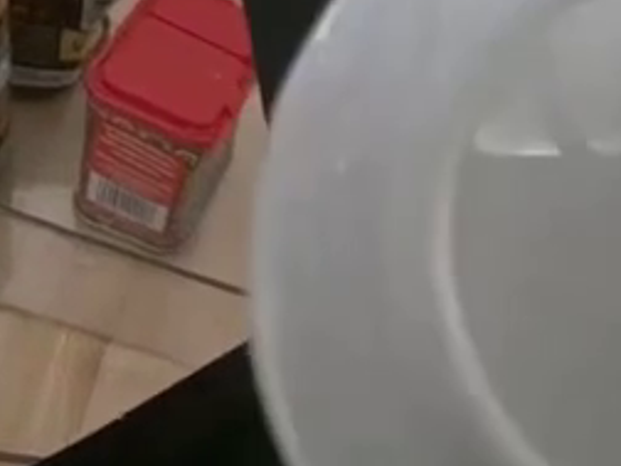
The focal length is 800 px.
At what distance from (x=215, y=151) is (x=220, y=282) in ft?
0.220

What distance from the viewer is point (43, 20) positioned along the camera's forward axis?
1.074 feet

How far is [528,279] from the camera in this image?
0.053 m

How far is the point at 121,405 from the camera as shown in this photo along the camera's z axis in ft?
1.004

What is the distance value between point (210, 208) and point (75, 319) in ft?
0.239

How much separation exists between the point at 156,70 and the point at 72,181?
8.7cm

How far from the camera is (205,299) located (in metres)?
0.334

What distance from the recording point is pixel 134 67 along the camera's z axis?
0.272 meters

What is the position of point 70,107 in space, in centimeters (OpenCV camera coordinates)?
(-9.9, -5.3, 35.8)

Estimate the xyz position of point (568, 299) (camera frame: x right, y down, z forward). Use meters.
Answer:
(0.018, 0.005, 0.053)

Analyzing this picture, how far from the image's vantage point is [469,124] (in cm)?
5.4

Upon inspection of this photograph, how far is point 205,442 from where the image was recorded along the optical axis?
0.073m

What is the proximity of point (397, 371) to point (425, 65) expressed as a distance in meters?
0.021

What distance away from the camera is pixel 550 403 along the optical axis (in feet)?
0.170

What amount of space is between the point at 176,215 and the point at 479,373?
0.267m

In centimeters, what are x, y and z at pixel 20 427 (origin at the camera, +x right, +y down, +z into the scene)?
(-9.6, 6.6, 29.4)

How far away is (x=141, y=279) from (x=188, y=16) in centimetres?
10.6

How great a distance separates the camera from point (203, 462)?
70mm
